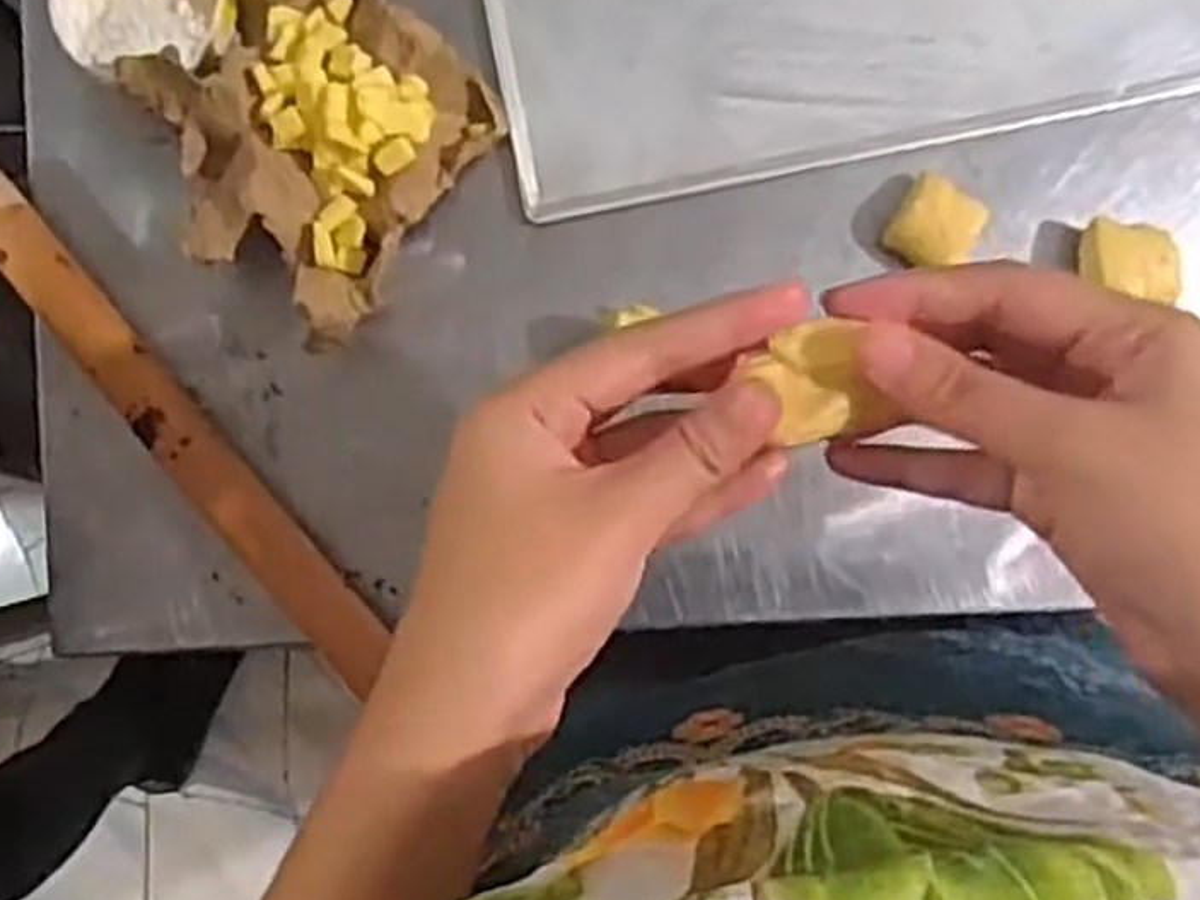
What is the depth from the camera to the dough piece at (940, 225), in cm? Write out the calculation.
Opposite edges: (955, 184), (905, 267)
Actual size across the view ~ 4.1 cm
Size in the image = sqrt((955 - 905)**2 + (267 - 184)**2) = 97 px
Focal length ~ 1270 px
Depth = focal length * actual size / size in the image = 1270 * 4.1 / 97 = 53.7 cm
